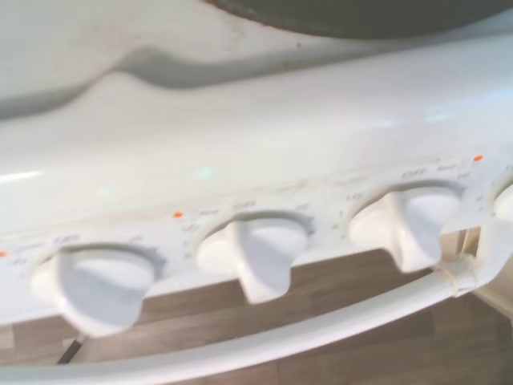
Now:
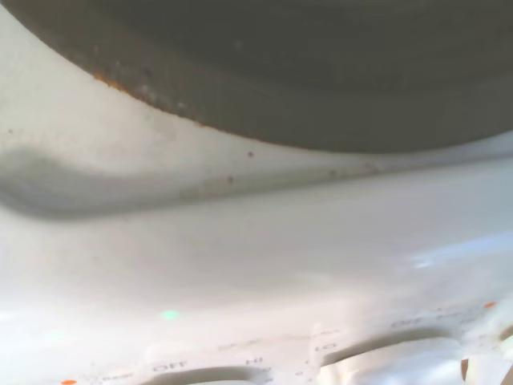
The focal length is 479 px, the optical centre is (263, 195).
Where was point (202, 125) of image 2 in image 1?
[265, 25]
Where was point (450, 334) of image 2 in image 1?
[448, 185]
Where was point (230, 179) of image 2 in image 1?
[285, 63]
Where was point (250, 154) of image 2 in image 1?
[298, 45]
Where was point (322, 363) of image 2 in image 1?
[352, 215]
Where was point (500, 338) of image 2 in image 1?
[494, 198]
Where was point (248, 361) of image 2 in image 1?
[297, 206]
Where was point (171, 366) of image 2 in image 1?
[246, 204]
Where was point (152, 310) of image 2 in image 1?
[239, 147]
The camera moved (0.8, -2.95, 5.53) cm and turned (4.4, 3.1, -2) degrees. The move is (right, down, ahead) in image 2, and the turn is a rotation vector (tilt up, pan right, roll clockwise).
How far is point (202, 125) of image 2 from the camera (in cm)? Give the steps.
In image 1: (265, 25)
Lens distortion: small
Without the rotation = (265, 25) rotated by (-4.4, -3.1, 2) degrees = (244, 65)
Shift in y = 65 − 125 = -60 px
Pixels from centre = 65 − 195 = -130 px
Depth = (focal length × move down − pixels from centre × move ahead) ÷ shift = (479 × (-2.95) − (-130) × 5.53) ÷ (-60) = (-1413.05 − (-718.9)) ÷ (-60) = -694.15 ÷ (-60) = 11.6 cm
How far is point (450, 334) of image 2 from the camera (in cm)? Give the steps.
In image 1: (448, 185)
Lens distortion: small
Without the rotation = (448, 185) rotated by (-4.4, -3.1, 2) degrees = (419, 228)
Shift in y = 228 − 334 = -106 px
Pixels from centre = 228 − 195 = 33 px
Depth = (focal length × move down − pixels from centre × move ahead) ÷ shift = (479 × (-2.95) − 33 × 5.53) ÷ (-106) = (-1413.05 − 182.49) ÷ (-106) = -1595.54 ÷ (-106) = 15.1 cm
